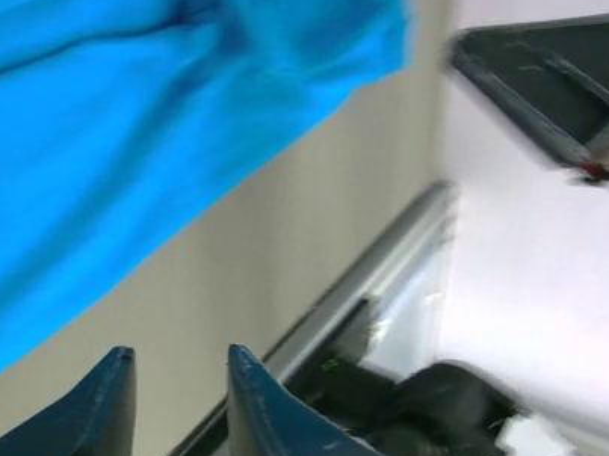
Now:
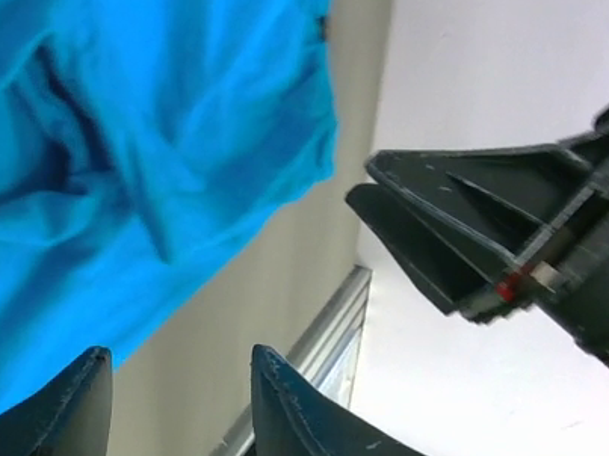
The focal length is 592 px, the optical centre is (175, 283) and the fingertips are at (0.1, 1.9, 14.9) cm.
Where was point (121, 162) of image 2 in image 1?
[232, 1]
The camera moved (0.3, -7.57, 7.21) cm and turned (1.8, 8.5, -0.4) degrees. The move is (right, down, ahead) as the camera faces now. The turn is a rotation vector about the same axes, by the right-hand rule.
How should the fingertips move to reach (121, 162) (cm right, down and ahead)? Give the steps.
Match in image 1: (232, 1)
Lens distortion: small
Without the rotation = (232, 1) rotated by (-1.8, -8.5, 0.4) degrees = (146, 25)
Shift in y = 25 - 162 = -137 px
Pixels from centre = 25 - 283 = -258 px
Depth = (focal length * move down - pixels from centre * move ahead) / shift = (592 * (-7.57) - (-258) * 7.21) / (-137) = (-4481.44 - (-1860.18)) / (-137) = -2621.26 / (-137) = 19.1 cm
Right of the camera = (x - centre x) * depth / focal length = (121 - 175) * 19.1 / 592 = -1.7 cm
Down from the camera = (y - centre y) * depth / focal length = (162 - 283) * 19.1 / 592 = -3.9 cm
Offset = (right, down, depth) - fingertips = (-1.7, -3.9, 19.1) - (0.1, 1.9, 14.9) = (-1.8, -5.8, 4.2) cm
If I closed now, would that point be between the fingertips? no
